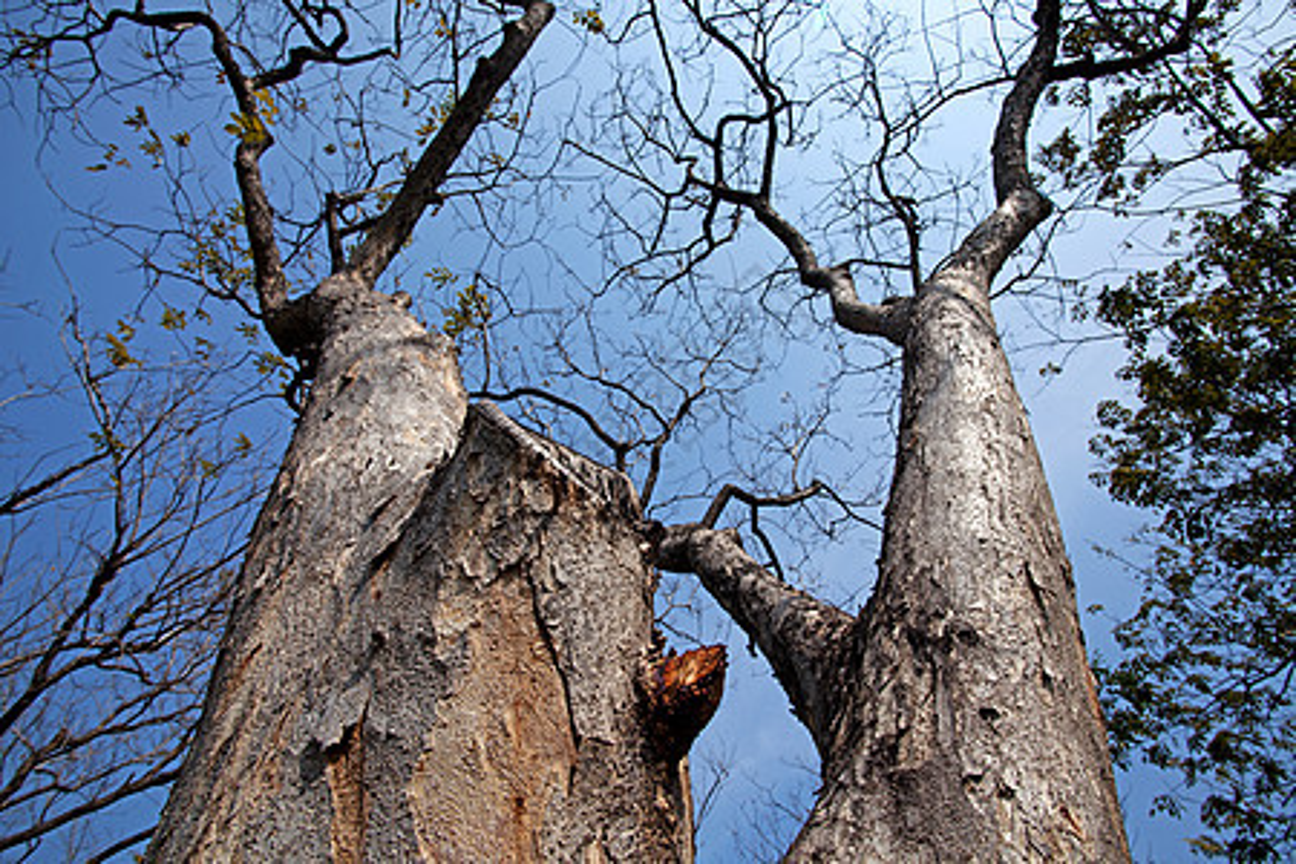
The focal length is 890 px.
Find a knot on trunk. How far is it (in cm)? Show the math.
Position in the image: (684, 698)
Edges: (663, 756), (707, 646)
Size in the image = √((707 − 663)² + (756 − 646)²) = 118 px
Physical size ≈ 25.0 cm
Depth = focal length × physical size / size in the image = 890 × 25.0 / 118 = 188.6 cm
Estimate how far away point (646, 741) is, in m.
1.883
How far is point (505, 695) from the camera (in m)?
1.805
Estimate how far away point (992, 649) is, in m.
1.927
